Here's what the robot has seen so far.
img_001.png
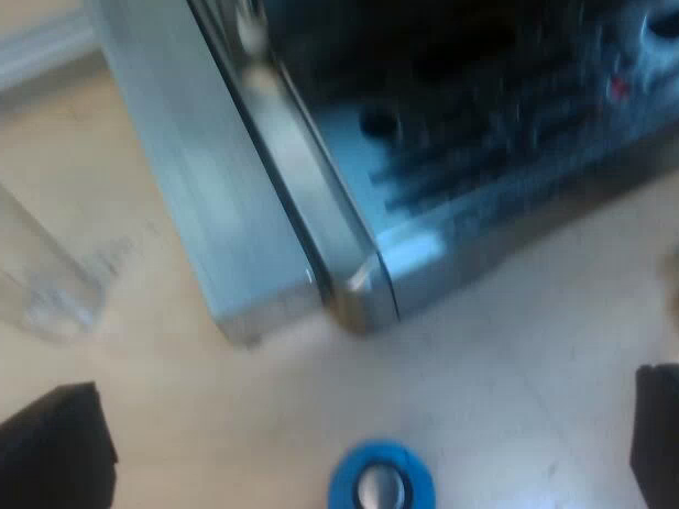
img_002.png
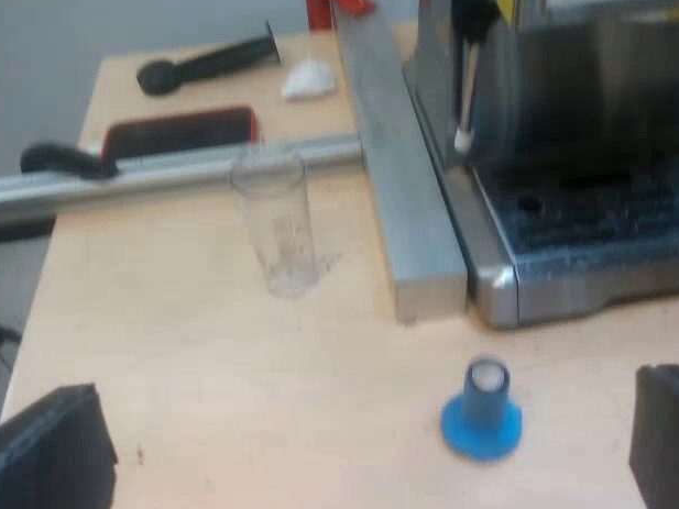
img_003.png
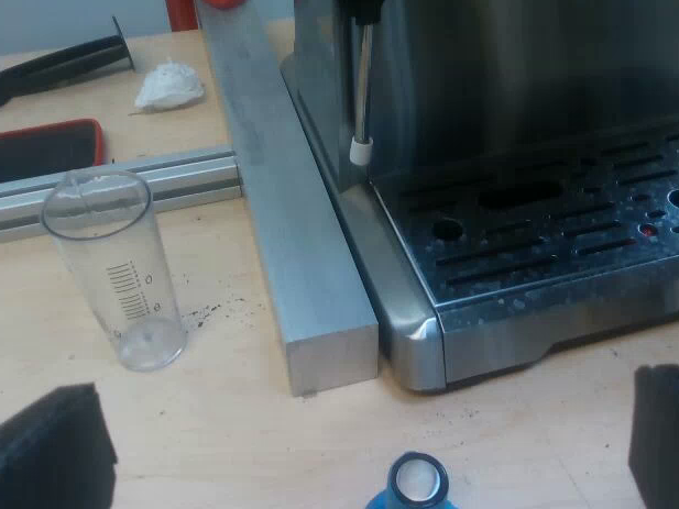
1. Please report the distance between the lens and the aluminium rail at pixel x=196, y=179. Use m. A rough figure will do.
0.49
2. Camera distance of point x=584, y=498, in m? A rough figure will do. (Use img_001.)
0.31
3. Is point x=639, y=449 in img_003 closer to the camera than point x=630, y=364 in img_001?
yes
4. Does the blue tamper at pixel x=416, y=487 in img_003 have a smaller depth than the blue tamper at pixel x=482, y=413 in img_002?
yes
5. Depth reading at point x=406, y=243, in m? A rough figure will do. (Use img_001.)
0.30
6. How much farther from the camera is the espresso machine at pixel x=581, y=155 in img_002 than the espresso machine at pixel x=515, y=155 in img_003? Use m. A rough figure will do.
0.08
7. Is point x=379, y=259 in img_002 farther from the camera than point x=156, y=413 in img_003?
yes
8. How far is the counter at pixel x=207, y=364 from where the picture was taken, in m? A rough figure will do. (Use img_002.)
0.48
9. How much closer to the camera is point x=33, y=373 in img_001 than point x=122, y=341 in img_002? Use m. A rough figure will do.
0.15
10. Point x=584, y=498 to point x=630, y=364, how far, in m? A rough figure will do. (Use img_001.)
0.07
